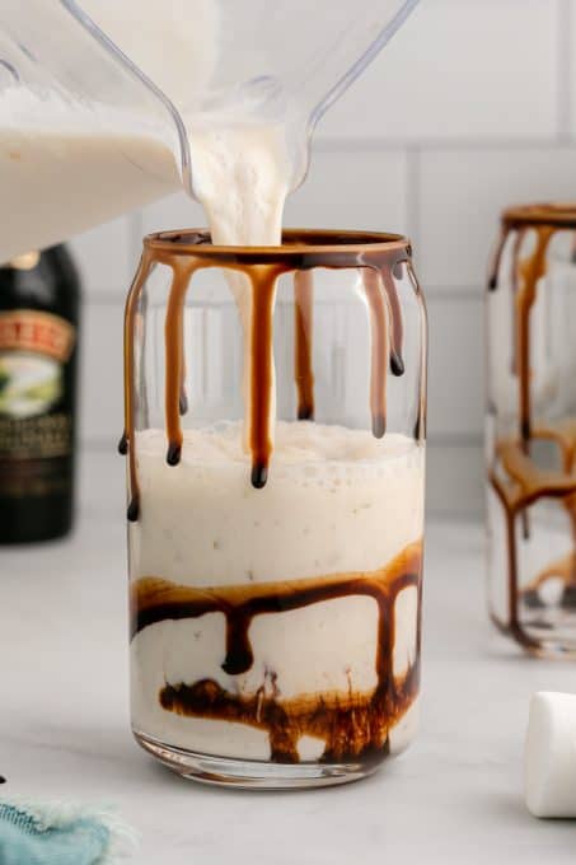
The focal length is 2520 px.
The estimated depth of the glass with chocolate drizzle located at (274, 505) from the camera is 59 centimetres.
The straight-line distance between the glass with chocolate drizzle located at (274, 505) and the glass rim located at (289, 246) is 7 centimetres.
In this image, the depth of the glass rim located at (289, 246) is roughly 61 centimetres.
Looking through the camera, the surface at (387, 266) is about 60 centimetres away.
